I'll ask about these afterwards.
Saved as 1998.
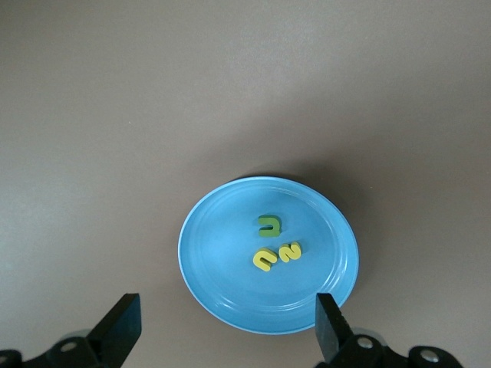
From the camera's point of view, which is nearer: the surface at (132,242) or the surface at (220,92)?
The surface at (220,92).
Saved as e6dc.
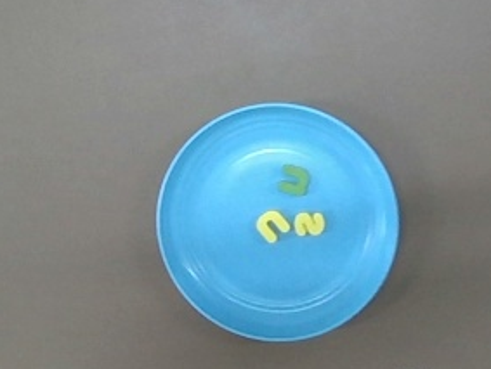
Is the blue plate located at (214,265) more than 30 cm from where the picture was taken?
Yes.
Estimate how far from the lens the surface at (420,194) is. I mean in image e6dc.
~56.4 cm.
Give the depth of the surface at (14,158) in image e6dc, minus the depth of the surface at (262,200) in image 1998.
27.0 cm.
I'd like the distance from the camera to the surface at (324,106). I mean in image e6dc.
~56.1 cm.
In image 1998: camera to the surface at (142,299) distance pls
~39.4 cm.
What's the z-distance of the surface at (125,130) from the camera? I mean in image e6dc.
~57.9 cm.
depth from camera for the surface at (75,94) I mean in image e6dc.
~57.9 cm.
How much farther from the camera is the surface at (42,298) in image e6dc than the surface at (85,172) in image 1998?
26.2 cm.
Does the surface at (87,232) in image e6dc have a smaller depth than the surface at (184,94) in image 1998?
No.
